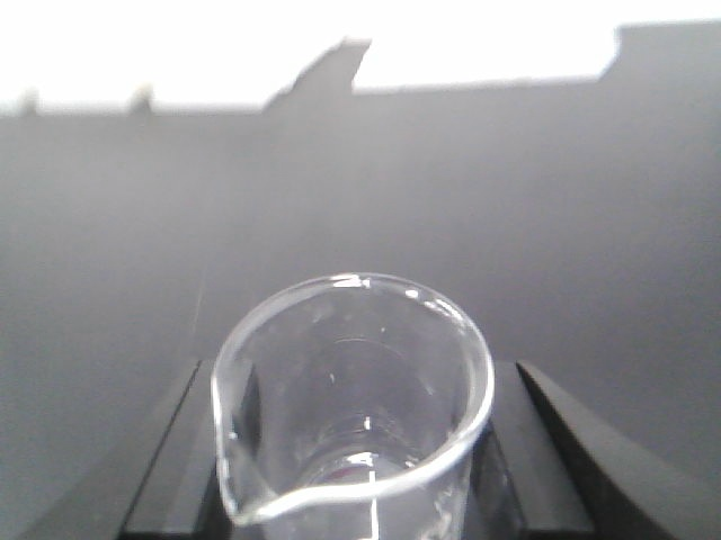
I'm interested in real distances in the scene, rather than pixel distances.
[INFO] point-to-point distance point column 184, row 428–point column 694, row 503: 7.1 cm.
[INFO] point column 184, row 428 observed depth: 8.8 cm.
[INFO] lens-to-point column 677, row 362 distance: 21.9 cm.
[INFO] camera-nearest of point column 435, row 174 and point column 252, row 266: Point column 252, row 266.
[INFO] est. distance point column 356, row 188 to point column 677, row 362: 22.2 cm.
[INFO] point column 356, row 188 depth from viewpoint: 38.0 cm.
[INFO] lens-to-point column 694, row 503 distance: 6.6 cm.
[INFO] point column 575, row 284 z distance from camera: 26.6 cm.
